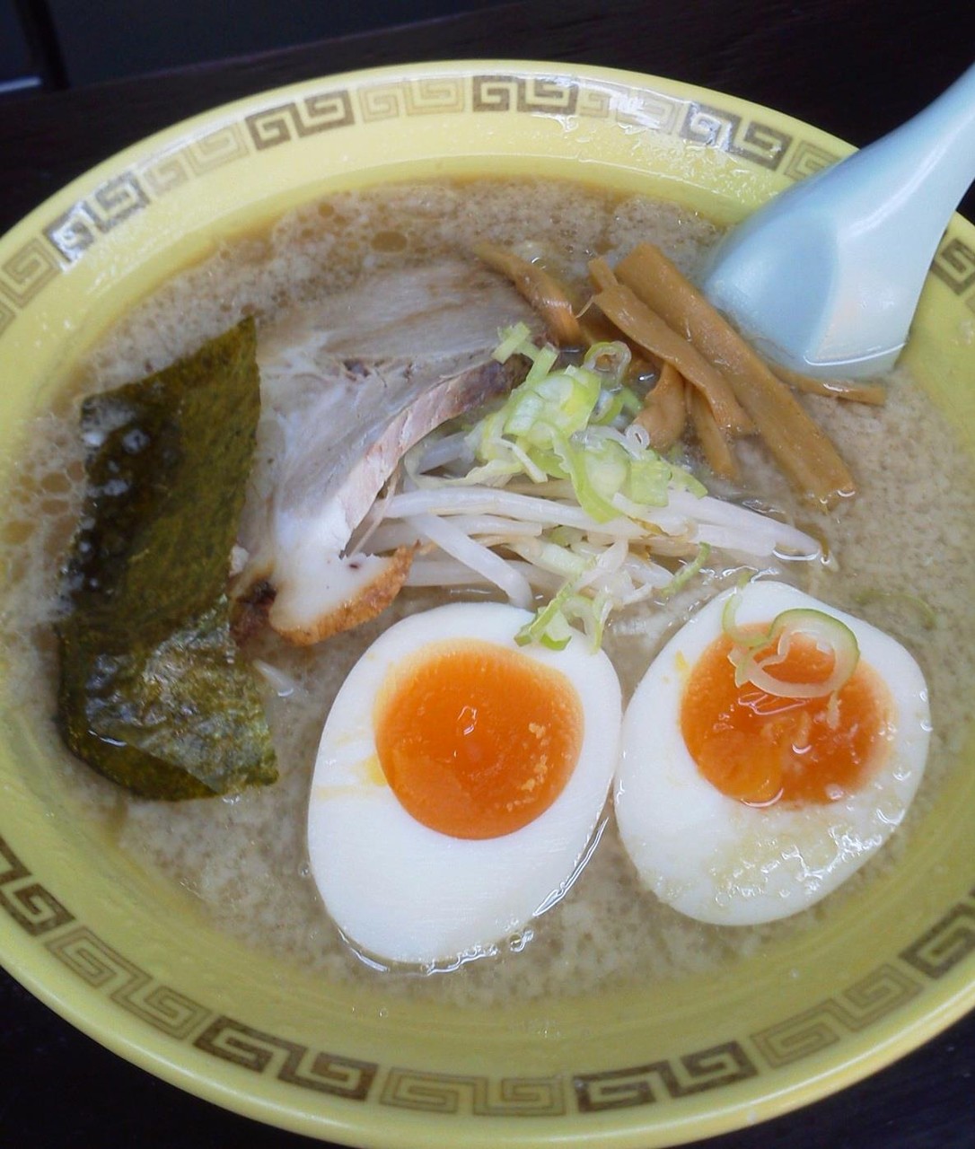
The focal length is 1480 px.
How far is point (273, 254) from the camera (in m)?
0.273
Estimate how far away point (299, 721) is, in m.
0.232
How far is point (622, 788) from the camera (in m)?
0.220
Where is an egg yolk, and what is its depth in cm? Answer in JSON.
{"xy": [785, 727], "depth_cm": 22.0}
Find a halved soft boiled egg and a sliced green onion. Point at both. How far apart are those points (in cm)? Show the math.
Halved soft boiled egg: pixel (460, 782), depth ≈ 21.4 cm
Sliced green onion: pixel (782, 646), depth ≈ 22.4 cm
Offset in the image plane ≈ 5.2 cm
Depth offset = 22.4 - 21.4 = 1.0 cm
Total distance = √(offset in the image plane² + depth offset²) = √(5.2² + 1.0²) = 5.3 cm
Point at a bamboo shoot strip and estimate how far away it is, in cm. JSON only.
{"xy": [742, 374], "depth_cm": 25.7}
